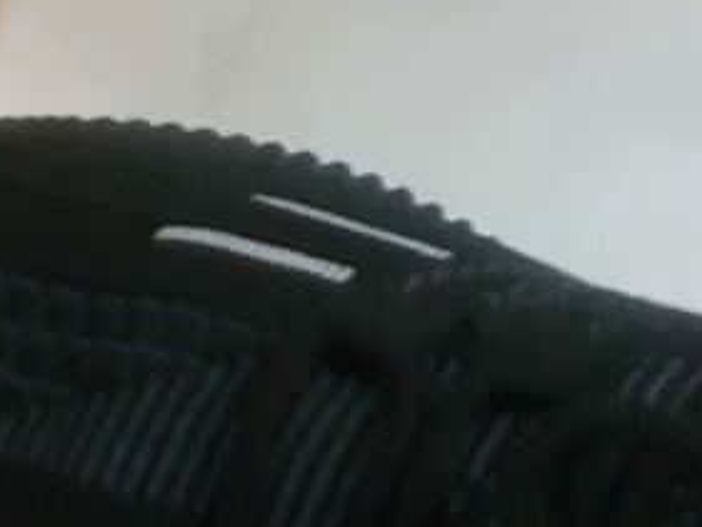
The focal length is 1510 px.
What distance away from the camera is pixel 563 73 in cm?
33.8

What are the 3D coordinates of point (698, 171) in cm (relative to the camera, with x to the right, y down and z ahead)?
(7.5, -2.0, 33.8)

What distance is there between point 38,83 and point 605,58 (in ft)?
0.400

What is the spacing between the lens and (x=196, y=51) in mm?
330

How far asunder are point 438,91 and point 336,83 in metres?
0.022

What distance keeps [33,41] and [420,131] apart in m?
0.084

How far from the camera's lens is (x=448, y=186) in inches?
13.05

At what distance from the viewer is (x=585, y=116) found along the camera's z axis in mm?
337

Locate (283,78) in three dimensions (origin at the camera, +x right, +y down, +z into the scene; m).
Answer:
(-0.015, -0.039, 0.331)

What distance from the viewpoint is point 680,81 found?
1.115ft

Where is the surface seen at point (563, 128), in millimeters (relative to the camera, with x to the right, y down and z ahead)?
(46, -29, 336)

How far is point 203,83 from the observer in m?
0.329

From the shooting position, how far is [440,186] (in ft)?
1.087

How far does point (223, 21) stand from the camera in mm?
332

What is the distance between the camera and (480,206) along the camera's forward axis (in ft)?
1.088
